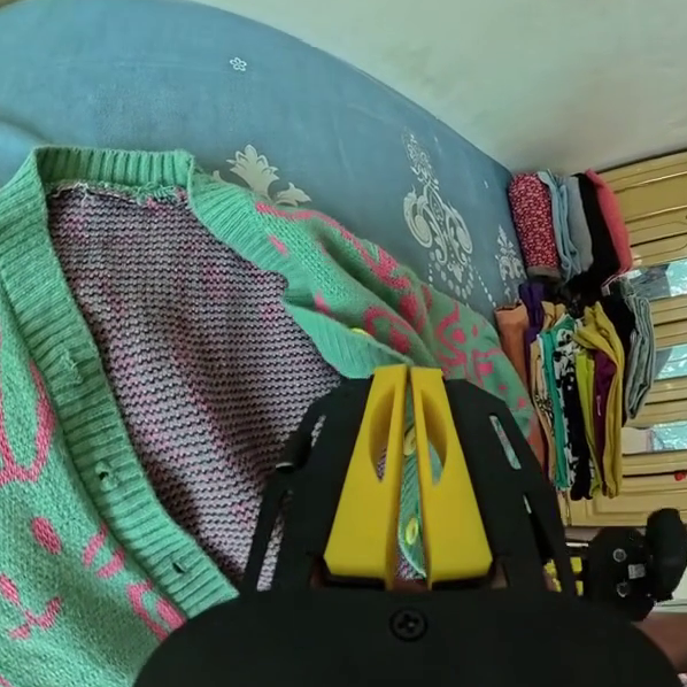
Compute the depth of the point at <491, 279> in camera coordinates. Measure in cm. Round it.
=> 74 centimetres
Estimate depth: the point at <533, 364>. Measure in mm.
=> 615 millimetres
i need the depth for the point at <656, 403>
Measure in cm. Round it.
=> 112 centimetres
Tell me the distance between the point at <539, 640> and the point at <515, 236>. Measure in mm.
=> 1172 millimetres
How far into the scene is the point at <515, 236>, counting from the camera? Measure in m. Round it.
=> 0.98 metres
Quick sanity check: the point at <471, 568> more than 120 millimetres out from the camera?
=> No
